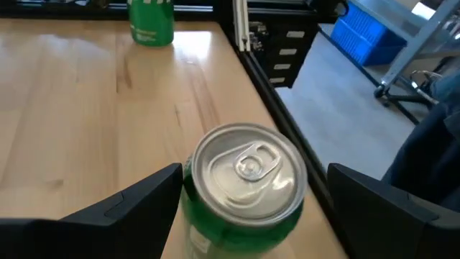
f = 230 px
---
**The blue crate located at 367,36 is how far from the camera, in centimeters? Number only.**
193.6

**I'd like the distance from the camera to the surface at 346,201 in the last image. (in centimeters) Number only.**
9.0

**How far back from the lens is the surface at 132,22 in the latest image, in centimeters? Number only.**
33.8

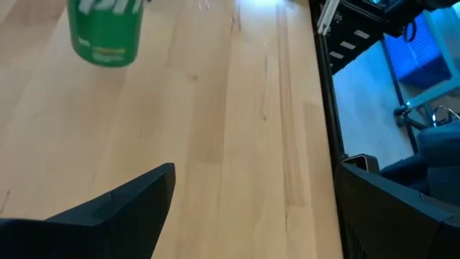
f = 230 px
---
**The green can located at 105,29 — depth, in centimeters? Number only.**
22.1

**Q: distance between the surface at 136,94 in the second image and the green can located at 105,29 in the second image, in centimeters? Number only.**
9.3

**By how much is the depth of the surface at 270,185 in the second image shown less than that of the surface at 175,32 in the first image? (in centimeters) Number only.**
8.6

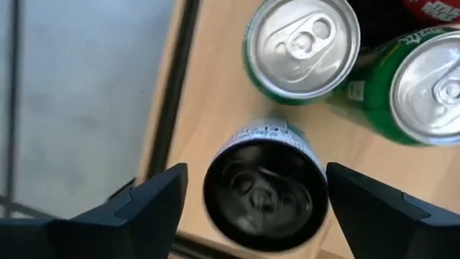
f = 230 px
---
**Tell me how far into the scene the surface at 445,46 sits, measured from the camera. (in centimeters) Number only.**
10.7

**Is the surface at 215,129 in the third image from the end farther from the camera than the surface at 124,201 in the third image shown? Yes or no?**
Yes.

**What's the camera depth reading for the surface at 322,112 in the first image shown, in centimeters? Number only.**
150.3

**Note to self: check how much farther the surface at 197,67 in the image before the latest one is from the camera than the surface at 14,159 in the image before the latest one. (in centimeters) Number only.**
12.3

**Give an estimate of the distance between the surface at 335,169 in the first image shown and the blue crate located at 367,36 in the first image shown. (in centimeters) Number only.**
228.7

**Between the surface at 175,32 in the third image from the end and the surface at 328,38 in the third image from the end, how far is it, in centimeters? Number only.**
223.9

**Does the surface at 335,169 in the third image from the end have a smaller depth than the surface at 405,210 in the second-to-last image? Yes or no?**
No.

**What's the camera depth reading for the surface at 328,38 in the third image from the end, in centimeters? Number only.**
225.2

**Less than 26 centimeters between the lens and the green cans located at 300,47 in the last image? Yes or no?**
Yes.

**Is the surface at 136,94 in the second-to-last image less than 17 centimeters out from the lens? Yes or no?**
No.

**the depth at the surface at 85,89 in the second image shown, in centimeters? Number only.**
27.8

